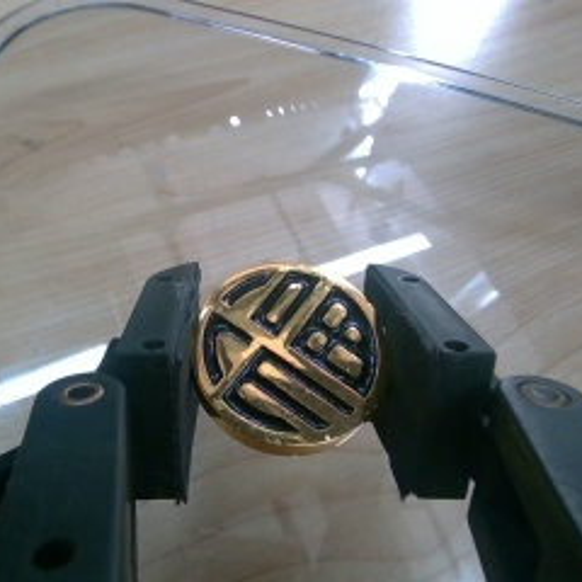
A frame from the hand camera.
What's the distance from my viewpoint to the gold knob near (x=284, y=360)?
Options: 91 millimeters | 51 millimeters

91 millimeters

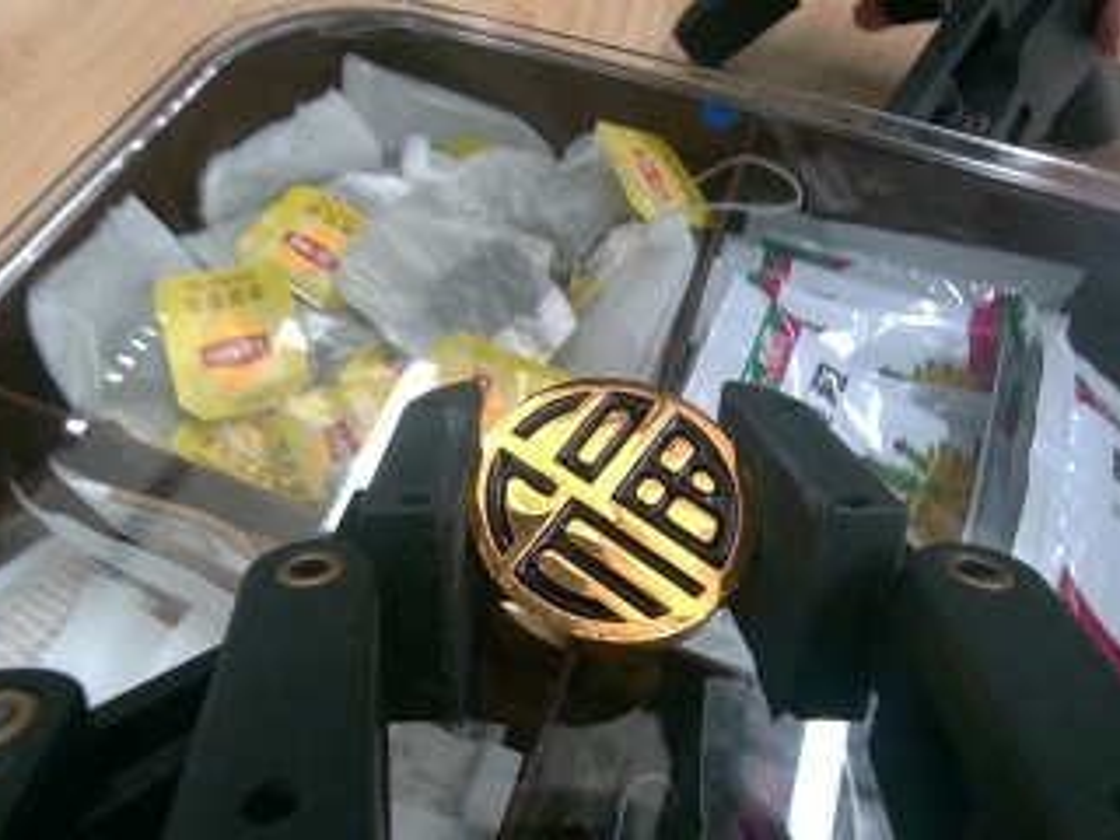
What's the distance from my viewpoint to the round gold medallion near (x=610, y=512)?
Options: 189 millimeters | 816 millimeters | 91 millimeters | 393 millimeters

91 millimeters

